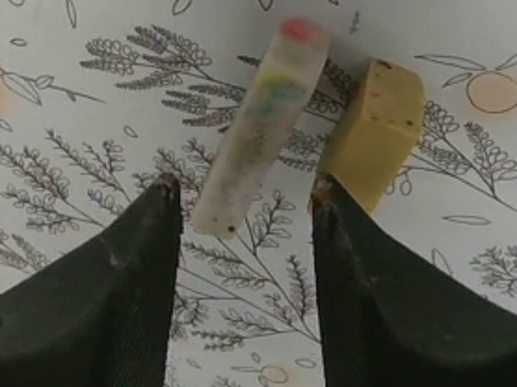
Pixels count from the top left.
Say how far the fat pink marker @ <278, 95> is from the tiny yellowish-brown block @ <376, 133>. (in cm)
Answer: From the fat pink marker @ <278, 95> to the tiny yellowish-brown block @ <376, 133> it is 2.1 centimeters.
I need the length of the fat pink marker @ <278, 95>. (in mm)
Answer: Taking its longest dimension, the fat pink marker @ <278, 95> measures about 55 millimeters.
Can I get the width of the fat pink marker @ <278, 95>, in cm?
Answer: The fat pink marker @ <278, 95> has a width of 1.1 centimeters.
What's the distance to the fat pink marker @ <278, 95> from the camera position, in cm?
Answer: The fat pink marker @ <278, 95> has a depth from the camera of 14.8 centimeters.
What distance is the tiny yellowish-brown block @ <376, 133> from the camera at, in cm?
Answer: In camera coordinates, the tiny yellowish-brown block @ <376, 133> has a depth of 14.6 centimeters.
